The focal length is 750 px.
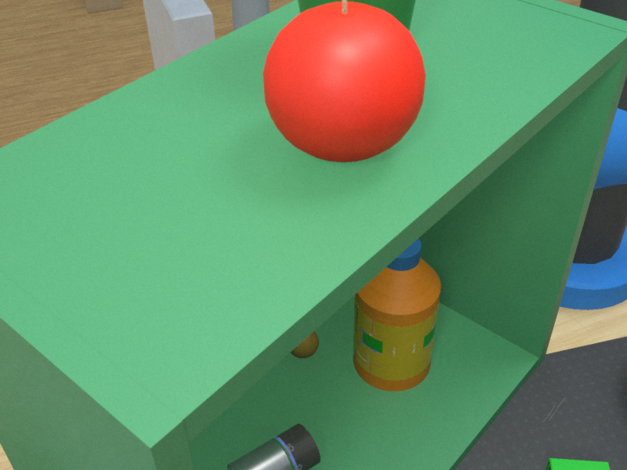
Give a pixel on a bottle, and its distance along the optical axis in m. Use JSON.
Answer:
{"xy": [396, 323], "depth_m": 0.564}

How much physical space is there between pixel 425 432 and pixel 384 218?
0.318 metres

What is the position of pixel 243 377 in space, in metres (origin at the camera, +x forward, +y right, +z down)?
(0.266, -0.025, 0.050)

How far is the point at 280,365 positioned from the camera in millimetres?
642

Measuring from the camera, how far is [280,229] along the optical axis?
1.043 feet

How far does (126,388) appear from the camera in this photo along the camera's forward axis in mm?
257

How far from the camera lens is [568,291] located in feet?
2.258

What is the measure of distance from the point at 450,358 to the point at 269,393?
0.158 meters

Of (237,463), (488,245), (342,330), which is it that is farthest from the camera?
(342,330)

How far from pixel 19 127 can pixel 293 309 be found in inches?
85.39

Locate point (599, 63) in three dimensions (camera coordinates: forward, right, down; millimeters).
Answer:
(423, 161, -97)

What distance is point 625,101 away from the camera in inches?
23.20

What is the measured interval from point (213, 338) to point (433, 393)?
0.380m

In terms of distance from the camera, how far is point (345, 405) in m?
0.610

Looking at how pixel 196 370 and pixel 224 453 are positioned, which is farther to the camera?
pixel 224 453

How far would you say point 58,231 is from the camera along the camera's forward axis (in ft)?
1.049

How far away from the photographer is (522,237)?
585mm

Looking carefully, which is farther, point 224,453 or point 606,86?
point 224,453
